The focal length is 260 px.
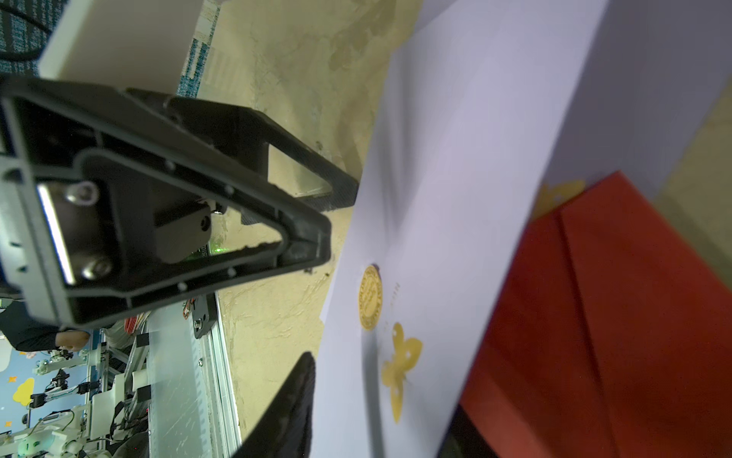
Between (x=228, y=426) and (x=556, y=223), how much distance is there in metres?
0.349

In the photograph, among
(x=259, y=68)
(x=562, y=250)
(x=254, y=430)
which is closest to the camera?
(x=254, y=430)

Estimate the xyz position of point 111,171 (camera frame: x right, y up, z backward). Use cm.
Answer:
(-6.7, 1.4, -6.8)

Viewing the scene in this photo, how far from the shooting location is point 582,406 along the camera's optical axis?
0.261ft

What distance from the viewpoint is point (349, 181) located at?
144 millimetres

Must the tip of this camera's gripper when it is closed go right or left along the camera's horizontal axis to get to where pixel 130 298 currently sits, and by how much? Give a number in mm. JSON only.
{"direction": "left", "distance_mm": 68}

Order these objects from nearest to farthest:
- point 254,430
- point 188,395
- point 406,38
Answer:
point 254,430, point 406,38, point 188,395

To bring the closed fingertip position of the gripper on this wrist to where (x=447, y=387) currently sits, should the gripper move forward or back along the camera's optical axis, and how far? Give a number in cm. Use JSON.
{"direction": "back", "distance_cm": 2.4}

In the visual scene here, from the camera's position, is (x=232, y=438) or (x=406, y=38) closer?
(x=406, y=38)

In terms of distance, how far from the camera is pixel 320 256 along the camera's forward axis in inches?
3.22

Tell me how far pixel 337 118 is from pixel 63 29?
0.396ft

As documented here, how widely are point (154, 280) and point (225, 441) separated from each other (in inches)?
11.94

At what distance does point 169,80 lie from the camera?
11.3 cm

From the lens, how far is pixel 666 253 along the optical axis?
0.069 metres

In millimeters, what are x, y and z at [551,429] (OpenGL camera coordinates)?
(63, -62, -85)

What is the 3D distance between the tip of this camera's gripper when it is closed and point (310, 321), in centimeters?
9.7

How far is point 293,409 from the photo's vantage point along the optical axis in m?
0.072

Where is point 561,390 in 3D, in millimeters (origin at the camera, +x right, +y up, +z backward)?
(65, -49, -83)

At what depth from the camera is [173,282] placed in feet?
0.251

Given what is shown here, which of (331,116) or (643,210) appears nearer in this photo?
(643,210)

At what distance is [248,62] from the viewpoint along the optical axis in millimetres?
290

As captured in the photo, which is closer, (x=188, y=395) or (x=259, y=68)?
(x=259, y=68)

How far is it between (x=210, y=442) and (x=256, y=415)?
0.464ft

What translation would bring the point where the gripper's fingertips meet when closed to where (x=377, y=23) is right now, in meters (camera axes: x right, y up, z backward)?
(0.009, 0.161, -0.055)

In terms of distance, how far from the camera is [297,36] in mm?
214
